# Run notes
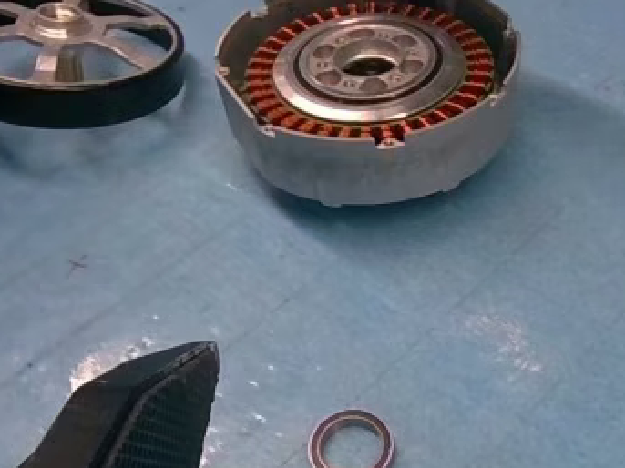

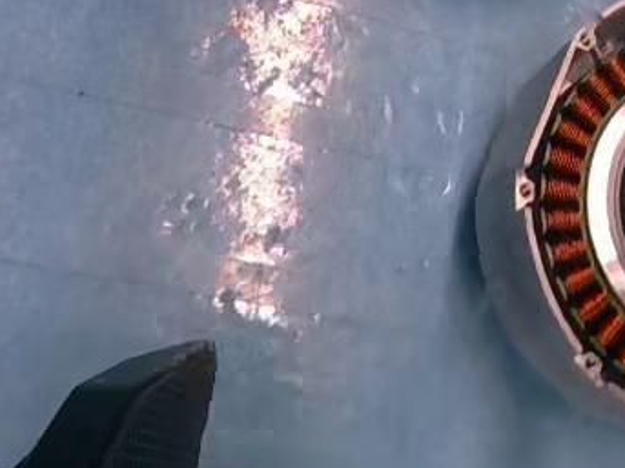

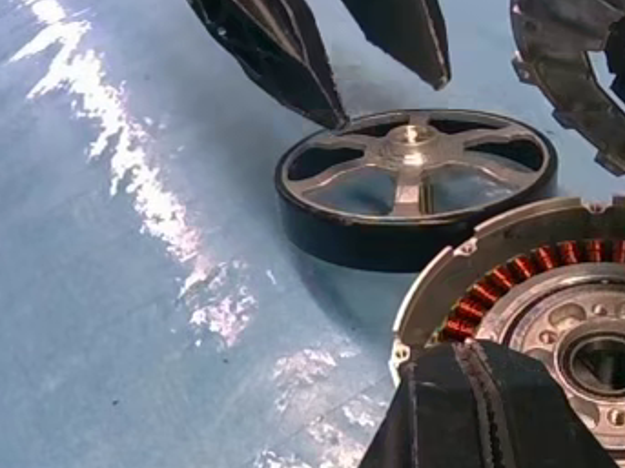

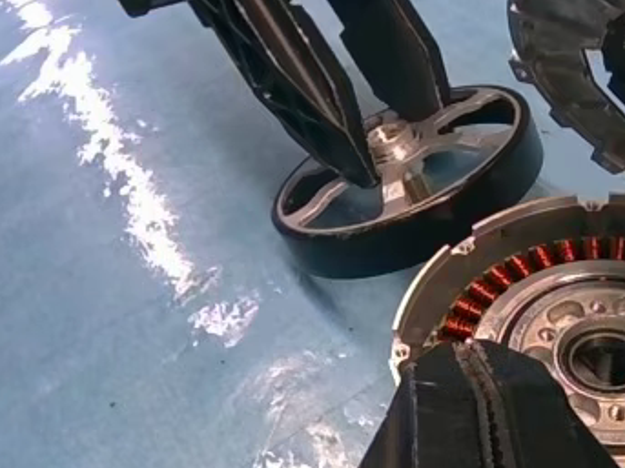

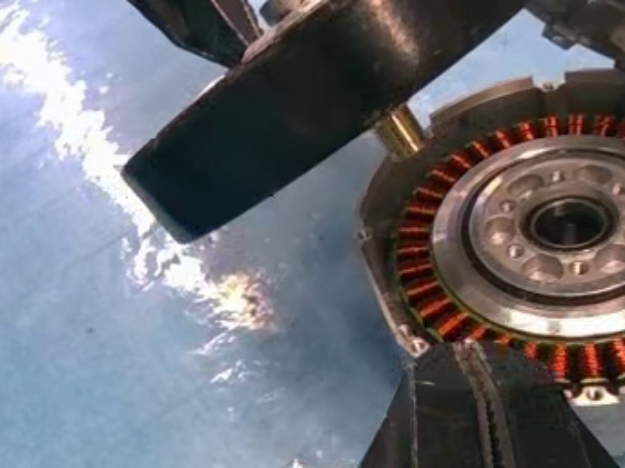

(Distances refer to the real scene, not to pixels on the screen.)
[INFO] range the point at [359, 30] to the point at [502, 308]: 3 in
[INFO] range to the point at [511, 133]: 7 in
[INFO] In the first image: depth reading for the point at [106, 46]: 11 in
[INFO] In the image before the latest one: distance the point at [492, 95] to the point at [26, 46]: 11 in
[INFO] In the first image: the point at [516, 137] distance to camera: 10 in
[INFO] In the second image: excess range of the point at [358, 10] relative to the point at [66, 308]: 1 in
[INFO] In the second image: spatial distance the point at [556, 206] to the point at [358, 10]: 3 in
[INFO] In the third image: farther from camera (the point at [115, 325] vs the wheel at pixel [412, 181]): the point at [115, 325]
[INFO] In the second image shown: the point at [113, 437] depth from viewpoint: 3 in
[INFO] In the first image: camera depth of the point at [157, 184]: 10 in
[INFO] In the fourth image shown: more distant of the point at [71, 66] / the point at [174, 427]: the point at [71, 66]
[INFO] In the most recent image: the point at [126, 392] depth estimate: 8 in
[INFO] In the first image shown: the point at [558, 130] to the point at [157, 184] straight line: 6 in
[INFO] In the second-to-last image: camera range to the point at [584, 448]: 3 in
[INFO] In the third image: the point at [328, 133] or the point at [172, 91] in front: the point at [328, 133]
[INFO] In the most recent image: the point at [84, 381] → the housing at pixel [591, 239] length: 6 in
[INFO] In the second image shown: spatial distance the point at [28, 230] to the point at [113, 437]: 4 in
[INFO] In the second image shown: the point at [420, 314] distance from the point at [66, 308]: 3 in
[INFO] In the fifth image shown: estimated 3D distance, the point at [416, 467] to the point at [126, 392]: 6 in
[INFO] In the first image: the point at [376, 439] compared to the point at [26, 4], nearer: the point at [376, 439]
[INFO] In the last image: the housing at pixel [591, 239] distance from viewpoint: 6 in
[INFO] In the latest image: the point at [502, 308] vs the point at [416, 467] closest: the point at [416, 467]
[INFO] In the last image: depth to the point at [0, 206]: 11 in
